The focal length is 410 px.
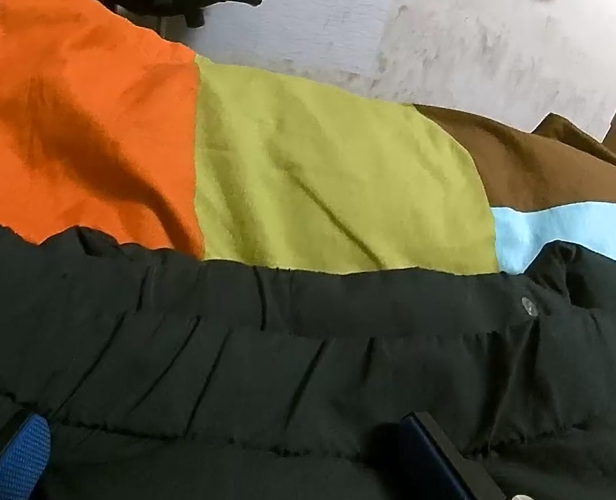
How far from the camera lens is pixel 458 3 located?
151.4 cm

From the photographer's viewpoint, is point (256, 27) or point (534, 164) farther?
point (256, 27)

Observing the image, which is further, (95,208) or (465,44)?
(465,44)

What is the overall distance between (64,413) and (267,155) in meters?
0.203

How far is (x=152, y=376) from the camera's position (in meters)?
0.121

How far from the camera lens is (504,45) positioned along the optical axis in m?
1.655

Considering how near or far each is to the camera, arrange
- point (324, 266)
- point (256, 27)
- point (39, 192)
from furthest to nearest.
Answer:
point (256, 27) → point (324, 266) → point (39, 192)

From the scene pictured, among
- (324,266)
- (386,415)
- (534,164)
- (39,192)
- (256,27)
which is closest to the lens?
(386,415)

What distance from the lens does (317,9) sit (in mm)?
1492

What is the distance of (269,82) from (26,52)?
183 millimetres

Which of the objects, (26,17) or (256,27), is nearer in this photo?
(26,17)

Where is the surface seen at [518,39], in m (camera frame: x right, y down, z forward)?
(1.084, -1.037, 1.633)

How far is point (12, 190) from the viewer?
196 mm

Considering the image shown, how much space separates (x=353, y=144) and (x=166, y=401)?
0.739ft

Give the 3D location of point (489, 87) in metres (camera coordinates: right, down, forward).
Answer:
(0.942, -0.819, 1.804)

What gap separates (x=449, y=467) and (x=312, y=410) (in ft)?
0.168

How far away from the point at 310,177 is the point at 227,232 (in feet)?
0.222

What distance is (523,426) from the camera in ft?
0.453

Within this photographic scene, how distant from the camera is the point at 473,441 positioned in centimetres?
13.2

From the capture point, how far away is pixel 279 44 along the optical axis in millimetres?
1577

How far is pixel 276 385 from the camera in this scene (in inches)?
5.12

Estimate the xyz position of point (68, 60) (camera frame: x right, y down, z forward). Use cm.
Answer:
(-15.4, -13.6, 22.2)

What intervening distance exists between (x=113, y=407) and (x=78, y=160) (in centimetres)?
16.5
